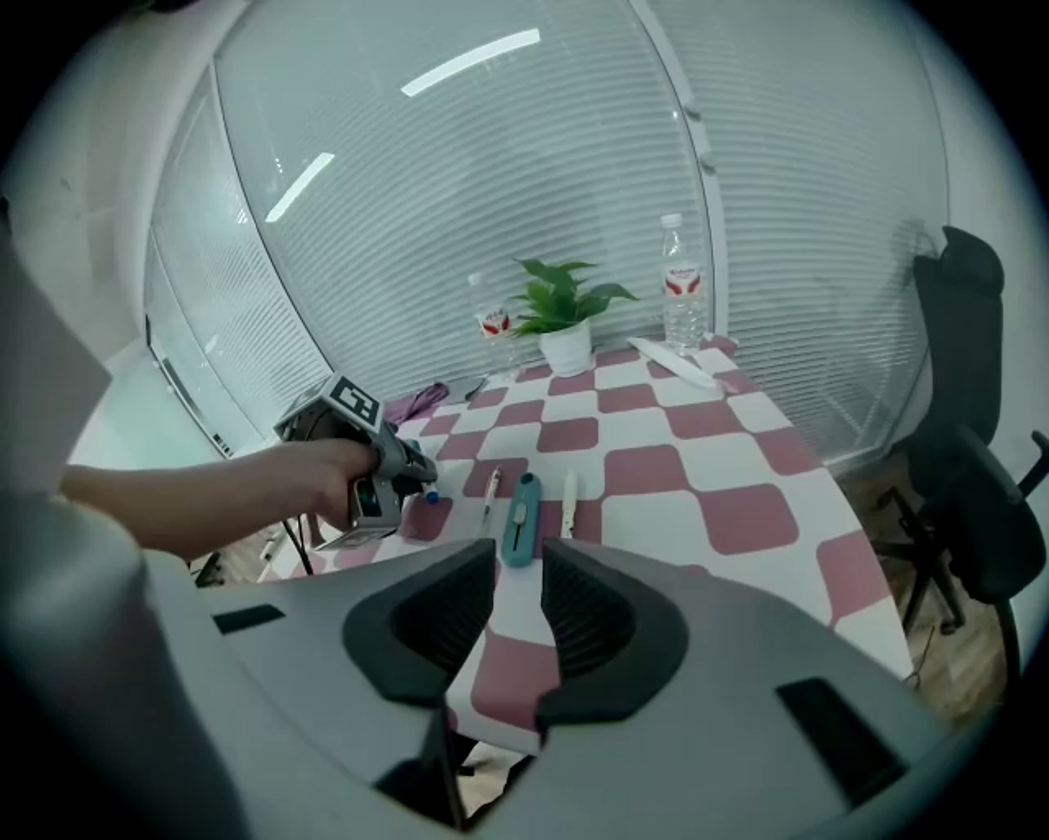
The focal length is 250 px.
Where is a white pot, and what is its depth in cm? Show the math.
Location: (566, 348)
Edge pixels: (546, 358), (590, 345)
Apparent size = sqrt((590 - 546)^2 + (358 - 345)^2) = 46 px
Real size ≈ 8.3 cm
Depth = focal length * real size / apparent size = 250 * 8.3 / 46 = 45.1 cm
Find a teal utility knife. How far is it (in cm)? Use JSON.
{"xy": [522, 524], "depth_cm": 22.9}
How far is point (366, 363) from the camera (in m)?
0.695
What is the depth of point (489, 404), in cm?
48.6
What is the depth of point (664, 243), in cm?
30.8
